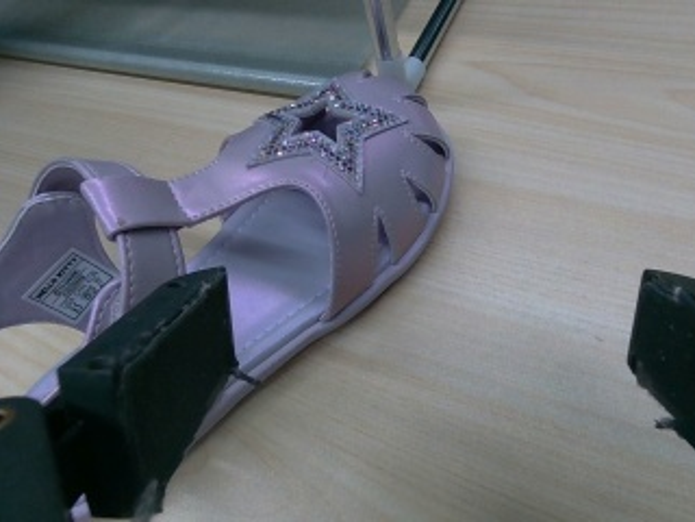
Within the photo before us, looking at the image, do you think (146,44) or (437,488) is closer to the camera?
(437,488)

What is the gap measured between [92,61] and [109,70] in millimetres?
11

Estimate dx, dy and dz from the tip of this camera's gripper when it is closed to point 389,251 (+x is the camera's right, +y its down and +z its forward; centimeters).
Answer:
(-0.5, -1.0, 4.0)

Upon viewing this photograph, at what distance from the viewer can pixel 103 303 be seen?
110 mm

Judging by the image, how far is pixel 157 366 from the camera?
0.228 ft

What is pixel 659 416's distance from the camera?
4.86 inches

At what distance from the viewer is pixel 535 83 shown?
20.4cm

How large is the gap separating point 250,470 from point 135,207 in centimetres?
8.3

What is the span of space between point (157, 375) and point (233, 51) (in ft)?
0.768

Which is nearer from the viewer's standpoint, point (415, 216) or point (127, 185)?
point (127, 185)

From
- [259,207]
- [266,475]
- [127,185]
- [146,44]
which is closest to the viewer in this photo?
[127,185]

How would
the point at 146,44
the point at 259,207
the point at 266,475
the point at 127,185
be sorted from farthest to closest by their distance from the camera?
the point at 146,44, the point at 259,207, the point at 266,475, the point at 127,185

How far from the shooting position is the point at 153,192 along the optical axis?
0.124 meters

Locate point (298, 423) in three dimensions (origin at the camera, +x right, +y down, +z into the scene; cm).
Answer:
(-1.5, 5.0, 14.8)

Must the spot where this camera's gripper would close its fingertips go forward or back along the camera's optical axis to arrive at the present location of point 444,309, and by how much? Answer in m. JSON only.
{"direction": "forward", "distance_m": 0.045}

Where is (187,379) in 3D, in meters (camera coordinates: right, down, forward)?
(-0.025, 0.019, 0.078)

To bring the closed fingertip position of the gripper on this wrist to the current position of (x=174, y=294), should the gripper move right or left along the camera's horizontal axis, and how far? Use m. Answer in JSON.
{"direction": "left", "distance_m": 0.048}

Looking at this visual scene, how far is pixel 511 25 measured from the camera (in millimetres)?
230

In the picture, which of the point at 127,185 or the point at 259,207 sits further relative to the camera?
the point at 259,207

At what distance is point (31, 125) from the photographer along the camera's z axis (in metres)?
0.269

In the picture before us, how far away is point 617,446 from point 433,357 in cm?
5.7

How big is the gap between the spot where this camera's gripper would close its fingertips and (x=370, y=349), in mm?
50

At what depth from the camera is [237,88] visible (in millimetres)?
246

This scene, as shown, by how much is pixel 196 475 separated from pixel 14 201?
0.564ft

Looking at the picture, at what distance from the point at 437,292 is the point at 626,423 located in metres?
0.068

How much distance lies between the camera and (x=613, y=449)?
0.123 meters

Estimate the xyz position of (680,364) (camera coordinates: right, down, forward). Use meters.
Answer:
(0.056, 0.017, 0.075)
